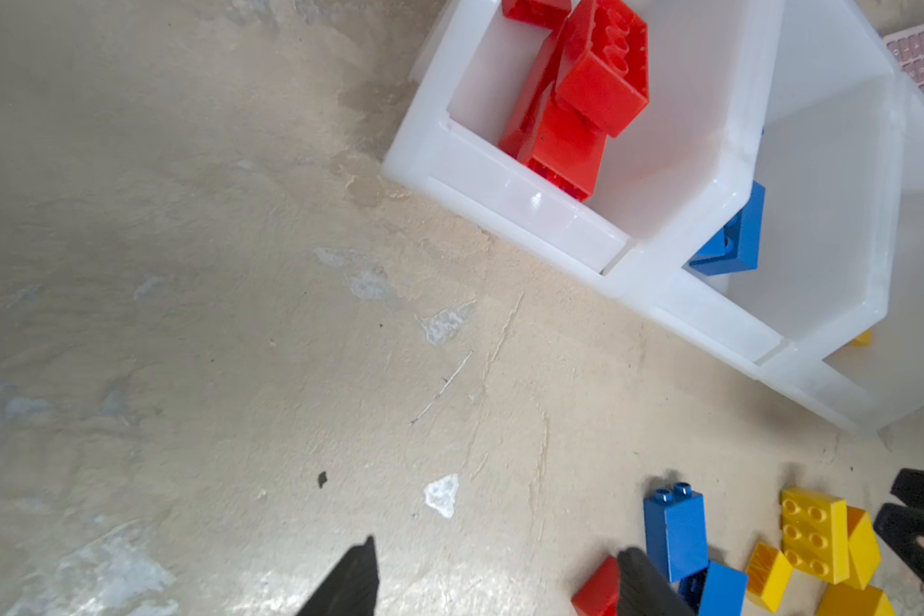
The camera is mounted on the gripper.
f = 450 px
Which half of the frame is the better place to drop a tool that must not touch the blue brick at column 731, row 253, left or right? -> left
With the gripper at the image centre, which of its sides is less likely to bump the blue brick at column 731, row 253, right or left? -> left
If you index the photo as a matrix with rows counted from the top, does the small blue lego at column 674, row 508 sit in a later row than the blue brick at column 731, row 253? -> yes
